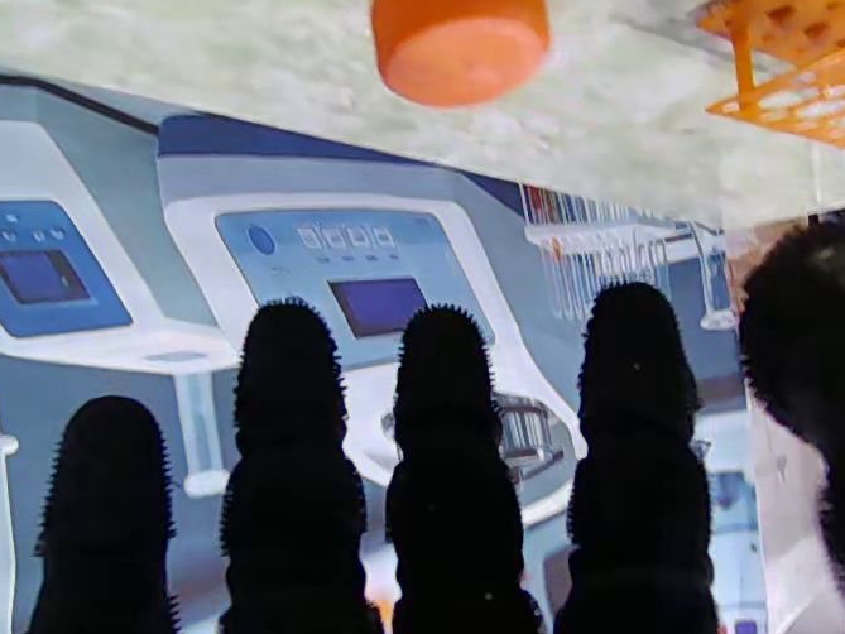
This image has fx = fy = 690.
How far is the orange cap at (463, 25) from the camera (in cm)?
12.6
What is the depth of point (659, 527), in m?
0.097
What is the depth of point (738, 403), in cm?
129.7
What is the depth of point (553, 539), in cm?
90.9
